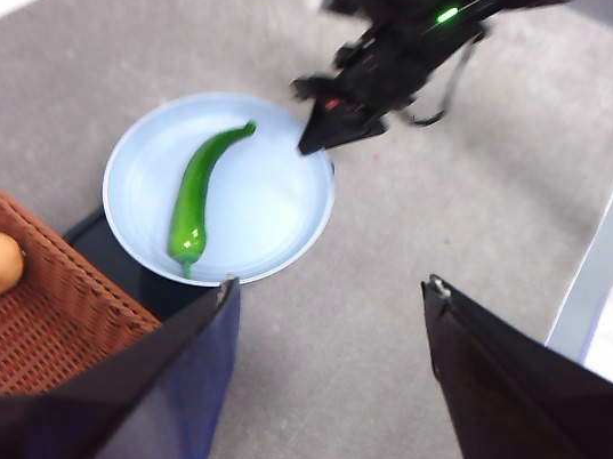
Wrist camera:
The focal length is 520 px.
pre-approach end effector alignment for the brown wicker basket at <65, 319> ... 23.3 centimetres to the left and 19.3 centimetres down
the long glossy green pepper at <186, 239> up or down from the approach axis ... down
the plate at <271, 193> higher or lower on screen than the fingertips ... higher
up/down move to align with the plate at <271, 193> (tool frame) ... 12.6 centimetres down
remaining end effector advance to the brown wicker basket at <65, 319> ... 27.0 centimetres
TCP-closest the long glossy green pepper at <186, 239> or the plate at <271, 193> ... the long glossy green pepper
